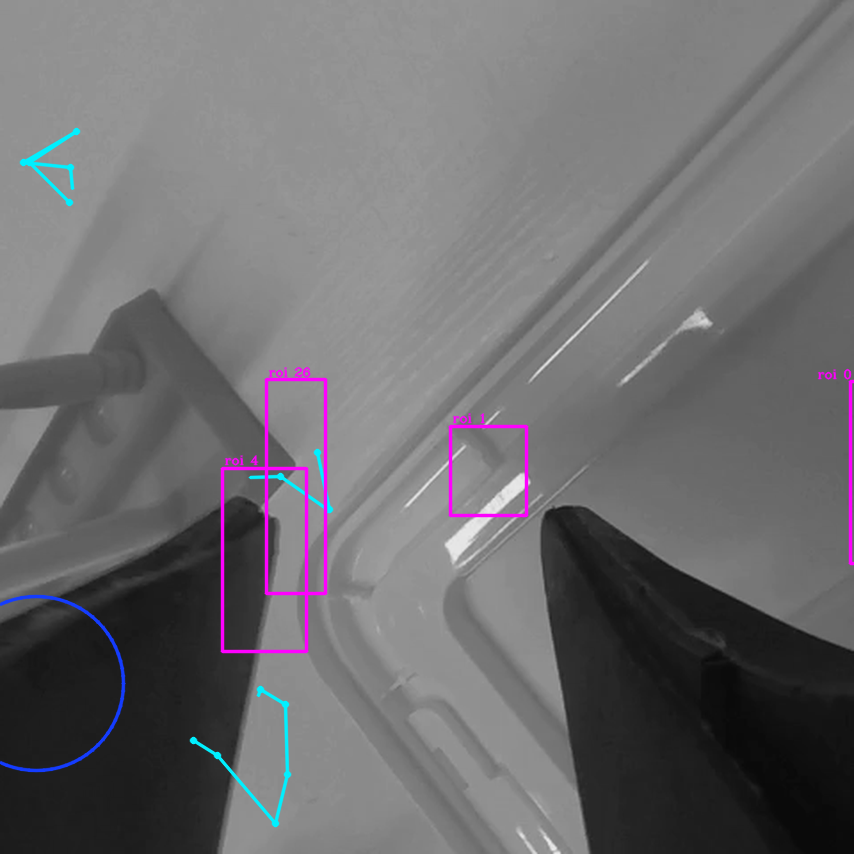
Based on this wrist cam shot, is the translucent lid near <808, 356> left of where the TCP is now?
Nope.

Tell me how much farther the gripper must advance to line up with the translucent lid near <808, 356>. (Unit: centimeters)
Around 3 centimetres.

